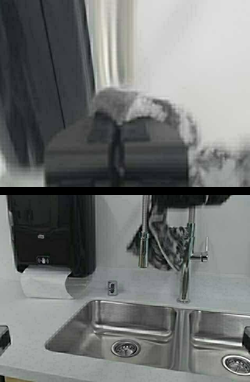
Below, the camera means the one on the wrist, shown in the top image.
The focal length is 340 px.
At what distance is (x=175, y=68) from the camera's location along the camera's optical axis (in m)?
0.386

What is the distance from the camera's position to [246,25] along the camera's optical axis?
0.307 m

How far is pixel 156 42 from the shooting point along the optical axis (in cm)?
38.6

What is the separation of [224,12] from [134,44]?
12.5 centimetres

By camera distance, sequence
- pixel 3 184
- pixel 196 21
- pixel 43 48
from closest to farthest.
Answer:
pixel 196 21
pixel 43 48
pixel 3 184

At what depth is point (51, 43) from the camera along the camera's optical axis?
1.412 ft

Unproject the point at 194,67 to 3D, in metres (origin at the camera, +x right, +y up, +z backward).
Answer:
(0.075, 0.029, -0.367)

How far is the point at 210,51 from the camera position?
34.5cm

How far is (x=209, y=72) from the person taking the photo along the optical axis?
0.358 meters

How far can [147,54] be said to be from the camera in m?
0.402

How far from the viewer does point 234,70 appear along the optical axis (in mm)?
337

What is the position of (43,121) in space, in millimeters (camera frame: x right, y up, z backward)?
(-109, -38, -456)

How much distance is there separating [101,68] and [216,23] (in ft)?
0.617

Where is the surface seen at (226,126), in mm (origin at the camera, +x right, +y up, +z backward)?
(113, -37, -378)

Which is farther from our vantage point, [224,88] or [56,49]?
[56,49]

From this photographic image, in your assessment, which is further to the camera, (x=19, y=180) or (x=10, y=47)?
(x=19, y=180)

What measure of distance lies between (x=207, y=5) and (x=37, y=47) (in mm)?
208

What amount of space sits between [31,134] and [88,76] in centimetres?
11.5

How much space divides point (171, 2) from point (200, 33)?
0.044 m

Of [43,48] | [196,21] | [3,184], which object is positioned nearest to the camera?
[196,21]

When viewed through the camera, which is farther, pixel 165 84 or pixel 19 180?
pixel 19 180

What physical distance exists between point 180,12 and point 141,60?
89 mm

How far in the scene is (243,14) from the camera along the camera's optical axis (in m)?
0.304
